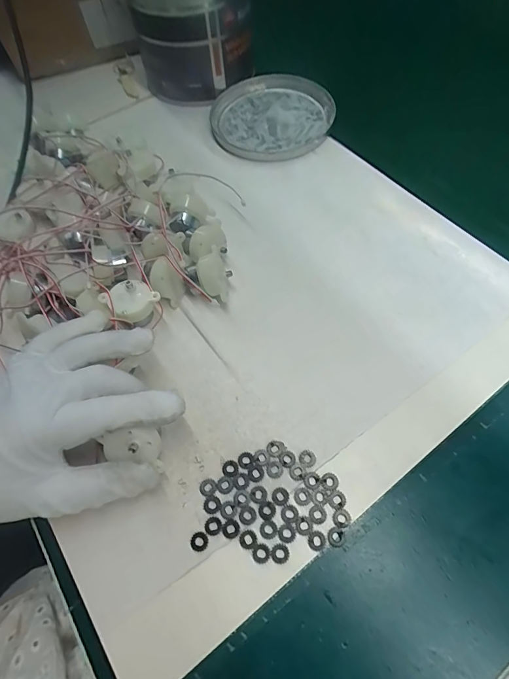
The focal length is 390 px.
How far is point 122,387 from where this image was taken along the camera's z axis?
0.24 m

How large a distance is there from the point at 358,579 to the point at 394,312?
185 mm

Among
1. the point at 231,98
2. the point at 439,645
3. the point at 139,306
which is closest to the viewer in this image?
the point at 439,645

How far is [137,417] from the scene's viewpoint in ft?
0.73

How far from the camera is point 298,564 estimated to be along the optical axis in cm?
22.0

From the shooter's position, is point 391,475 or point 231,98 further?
point 231,98

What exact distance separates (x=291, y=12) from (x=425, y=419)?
0.49 metres

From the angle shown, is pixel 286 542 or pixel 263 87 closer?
pixel 286 542

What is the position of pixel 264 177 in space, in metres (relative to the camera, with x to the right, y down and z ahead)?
(0.010, -0.156, 0.371)

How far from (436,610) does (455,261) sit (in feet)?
0.81

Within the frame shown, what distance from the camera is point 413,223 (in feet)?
1.09

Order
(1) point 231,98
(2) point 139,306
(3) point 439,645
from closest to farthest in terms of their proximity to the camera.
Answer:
(3) point 439,645 < (2) point 139,306 < (1) point 231,98

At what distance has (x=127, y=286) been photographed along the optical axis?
0.942 feet

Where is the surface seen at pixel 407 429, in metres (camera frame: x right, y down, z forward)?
(0.101, 0.059, 0.254)

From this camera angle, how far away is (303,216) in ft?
1.12

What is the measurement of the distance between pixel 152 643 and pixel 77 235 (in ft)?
0.93

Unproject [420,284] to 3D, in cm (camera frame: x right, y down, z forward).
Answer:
(13.4, -4.5, 31.2)

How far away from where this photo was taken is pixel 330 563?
0.22 meters

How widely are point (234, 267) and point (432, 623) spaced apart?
263 mm

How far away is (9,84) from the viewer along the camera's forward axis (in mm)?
447

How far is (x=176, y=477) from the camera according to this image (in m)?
0.24

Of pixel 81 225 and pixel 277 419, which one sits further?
pixel 81 225

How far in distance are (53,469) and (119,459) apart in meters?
0.04
